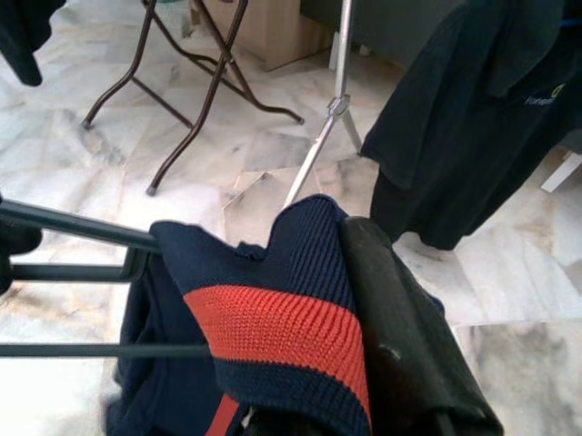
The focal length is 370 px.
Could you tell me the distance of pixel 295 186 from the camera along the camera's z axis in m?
1.00

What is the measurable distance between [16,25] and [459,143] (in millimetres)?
789

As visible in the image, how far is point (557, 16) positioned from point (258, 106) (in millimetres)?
814

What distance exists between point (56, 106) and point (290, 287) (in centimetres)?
153.1

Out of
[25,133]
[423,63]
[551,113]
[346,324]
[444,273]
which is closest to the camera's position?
[346,324]

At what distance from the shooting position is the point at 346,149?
1.29 meters

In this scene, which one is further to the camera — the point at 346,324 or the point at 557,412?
the point at 557,412

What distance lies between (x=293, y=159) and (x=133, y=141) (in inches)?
20.99

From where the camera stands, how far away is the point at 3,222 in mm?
153

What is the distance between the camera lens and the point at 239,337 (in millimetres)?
62

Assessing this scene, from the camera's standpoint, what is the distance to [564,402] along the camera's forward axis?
82.2 centimetres

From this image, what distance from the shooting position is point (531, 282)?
1014mm

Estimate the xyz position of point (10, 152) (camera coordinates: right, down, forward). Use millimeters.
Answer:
(-875, -190, 1135)

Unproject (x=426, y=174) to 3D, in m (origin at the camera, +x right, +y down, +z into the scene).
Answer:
(0.264, -0.076, 0.719)

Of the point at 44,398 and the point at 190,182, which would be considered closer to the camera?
the point at 44,398

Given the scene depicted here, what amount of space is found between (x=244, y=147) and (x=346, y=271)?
3.954 ft

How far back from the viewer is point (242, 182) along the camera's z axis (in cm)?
113.8

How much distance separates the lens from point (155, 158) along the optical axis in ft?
3.83

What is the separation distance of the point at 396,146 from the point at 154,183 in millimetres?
711

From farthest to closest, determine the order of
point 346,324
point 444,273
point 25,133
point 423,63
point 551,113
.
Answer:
1. point 25,133
2. point 444,273
3. point 551,113
4. point 423,63
5. point 346,324

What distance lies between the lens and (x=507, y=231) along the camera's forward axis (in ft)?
3.69

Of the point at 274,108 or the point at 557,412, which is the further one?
the point at 274,108

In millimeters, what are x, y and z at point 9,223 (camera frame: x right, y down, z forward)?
(-119, 4, 154)
